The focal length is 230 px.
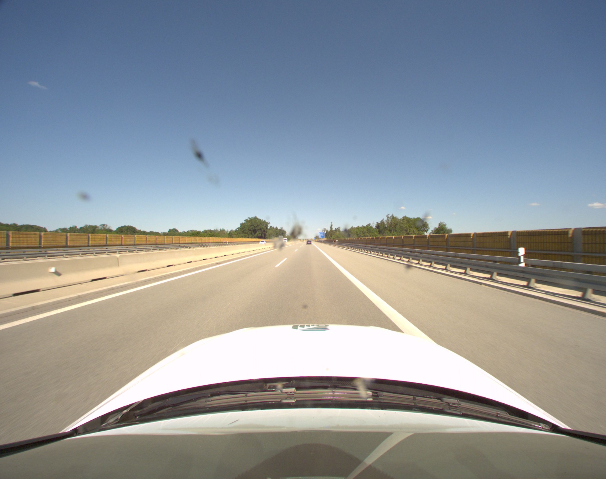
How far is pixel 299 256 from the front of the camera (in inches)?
819

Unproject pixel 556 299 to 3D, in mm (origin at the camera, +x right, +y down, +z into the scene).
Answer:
(5836, 1409, 5310)

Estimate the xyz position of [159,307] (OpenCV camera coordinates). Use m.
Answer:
(-3.39, 1.56, 5.21)

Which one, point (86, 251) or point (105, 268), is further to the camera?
point (86, 251)

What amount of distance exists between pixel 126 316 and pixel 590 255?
1157 cm

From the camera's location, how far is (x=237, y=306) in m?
5.25

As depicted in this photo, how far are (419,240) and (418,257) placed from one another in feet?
10.9

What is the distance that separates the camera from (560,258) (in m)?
6.95

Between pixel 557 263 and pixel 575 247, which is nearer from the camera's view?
pixel 557 263

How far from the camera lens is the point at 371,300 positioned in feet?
19.0

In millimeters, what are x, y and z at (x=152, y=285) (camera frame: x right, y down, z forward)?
(-5433, 1632, 7950)

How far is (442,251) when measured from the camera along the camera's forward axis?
36.4 feet

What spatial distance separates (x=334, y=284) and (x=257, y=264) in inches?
316

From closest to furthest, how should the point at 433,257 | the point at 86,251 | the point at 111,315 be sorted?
the point at 111,315 < the point at 433,257 < the point at 86,251

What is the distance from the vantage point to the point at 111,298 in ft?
20.5

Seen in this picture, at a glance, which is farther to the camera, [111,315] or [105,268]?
[105,268]

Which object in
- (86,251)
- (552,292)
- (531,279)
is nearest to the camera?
(552,292)

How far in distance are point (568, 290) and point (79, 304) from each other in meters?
12.6

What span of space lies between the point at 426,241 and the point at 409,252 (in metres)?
2.53

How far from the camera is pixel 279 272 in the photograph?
10870 millimetres

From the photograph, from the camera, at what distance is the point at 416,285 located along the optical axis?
7360mm

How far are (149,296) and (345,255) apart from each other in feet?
56.4

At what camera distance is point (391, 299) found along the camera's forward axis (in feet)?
18.6
